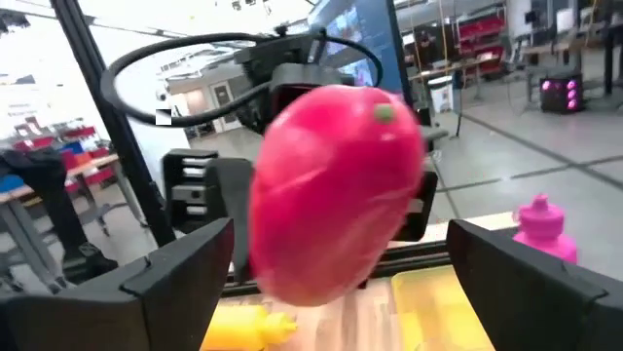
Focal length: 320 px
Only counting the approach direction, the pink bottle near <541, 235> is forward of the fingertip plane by 24.9 cm.
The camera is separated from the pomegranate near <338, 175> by 9.1 cm.
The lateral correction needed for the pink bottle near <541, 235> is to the right.
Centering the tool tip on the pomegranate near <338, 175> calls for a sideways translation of 0.3 cm to the left.
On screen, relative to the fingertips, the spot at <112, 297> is lower.
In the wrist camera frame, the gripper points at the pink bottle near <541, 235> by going down.
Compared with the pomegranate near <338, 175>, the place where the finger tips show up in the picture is lower.
